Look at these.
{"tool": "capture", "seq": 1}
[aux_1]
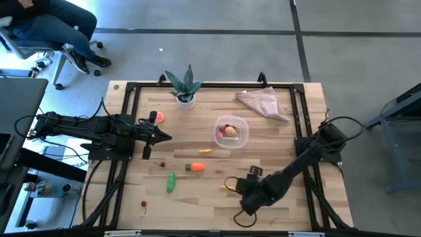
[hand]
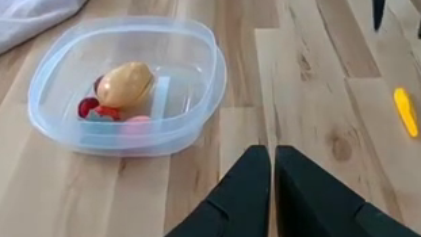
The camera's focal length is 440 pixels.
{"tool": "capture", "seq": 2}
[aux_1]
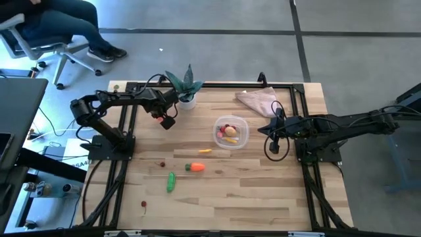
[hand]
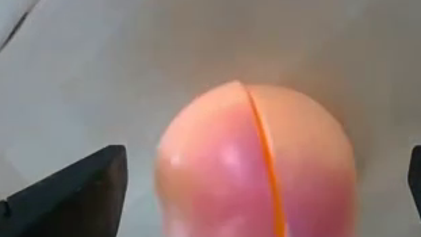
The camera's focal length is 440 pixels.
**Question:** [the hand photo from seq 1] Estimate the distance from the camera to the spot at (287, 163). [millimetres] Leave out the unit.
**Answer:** 94

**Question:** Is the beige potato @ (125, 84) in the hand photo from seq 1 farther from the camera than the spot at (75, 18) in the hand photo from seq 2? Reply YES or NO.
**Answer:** YES

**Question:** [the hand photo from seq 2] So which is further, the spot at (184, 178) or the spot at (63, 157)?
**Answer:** spot at (63, 157)

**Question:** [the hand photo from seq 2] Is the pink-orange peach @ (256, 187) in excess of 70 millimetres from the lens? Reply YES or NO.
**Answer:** YES

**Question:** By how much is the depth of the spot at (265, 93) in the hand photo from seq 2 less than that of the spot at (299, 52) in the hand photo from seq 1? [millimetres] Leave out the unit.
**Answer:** 394

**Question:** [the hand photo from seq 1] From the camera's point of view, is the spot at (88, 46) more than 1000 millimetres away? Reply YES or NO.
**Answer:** NO

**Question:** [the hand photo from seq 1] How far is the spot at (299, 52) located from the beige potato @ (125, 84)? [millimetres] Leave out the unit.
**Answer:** 210

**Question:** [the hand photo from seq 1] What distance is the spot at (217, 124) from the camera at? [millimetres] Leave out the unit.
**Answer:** 425

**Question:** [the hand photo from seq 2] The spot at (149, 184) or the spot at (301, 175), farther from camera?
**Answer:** spot at (149, 184)

